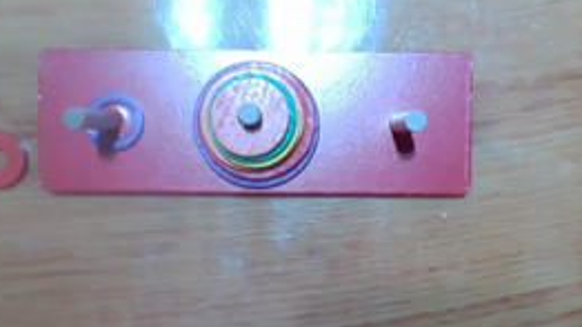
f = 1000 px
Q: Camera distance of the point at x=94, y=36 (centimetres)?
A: 42.6 cm
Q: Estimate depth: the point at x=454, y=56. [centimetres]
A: 41.5 cm
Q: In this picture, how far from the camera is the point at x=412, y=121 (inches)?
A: 16.1 in
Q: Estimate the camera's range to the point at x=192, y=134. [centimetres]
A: 41.8 cm
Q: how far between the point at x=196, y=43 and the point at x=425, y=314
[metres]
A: 0.150 m
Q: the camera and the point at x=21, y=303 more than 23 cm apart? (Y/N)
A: Y
